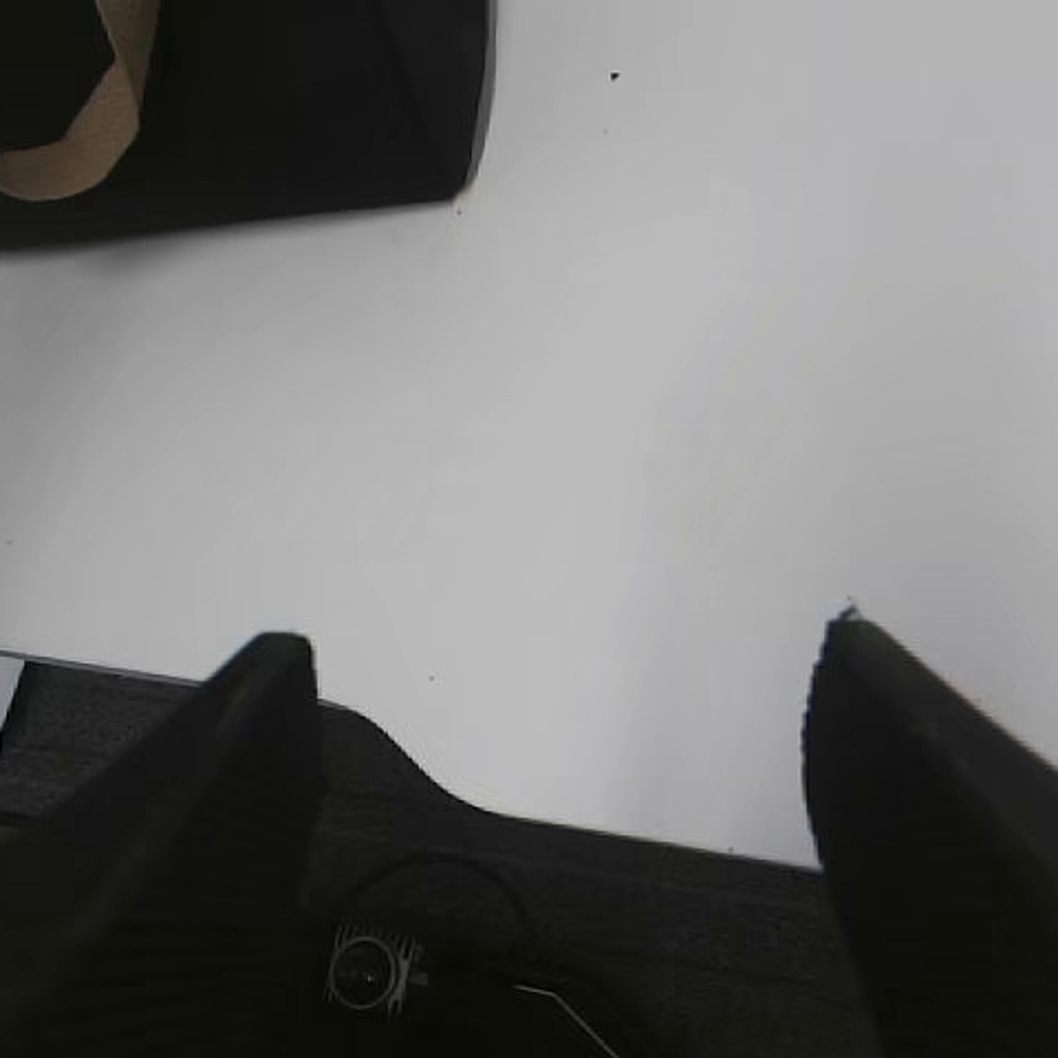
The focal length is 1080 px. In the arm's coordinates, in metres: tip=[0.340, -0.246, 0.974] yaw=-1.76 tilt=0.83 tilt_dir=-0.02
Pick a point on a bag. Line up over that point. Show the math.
Bag: at (261, 111)
Going straight down, the gripper lands at: (682, 845)
Offset right in the picture ≈ -0.121 m
Offset up in the picture ≈ 0.228 m
Picture right, in the arm's axes = (cos(yaw), sin(yaw)) = (cos(-1.76), sin(-1.76)) = (-0.188, -0.982)
Picture up, in the arm's axes = (-sin(yaw), cos(yaw)) = (0.982, -0.188)
Move = offset right * picture right + offset up * picture up = -0.121 * (-0.188, -0.982) + 0.228 * (0.982, -0.188) = (0.247, 0.076) m
Target = tip + move = (0.340, -0.246) + (0.247, 0.076) = (0.587, -0.170) m
Distance to move = sqrt(0.247^2 + 0.076^2) = 0.258 m
Already lined up (within 0.02 m)? 0.258 >= 0.02, so no
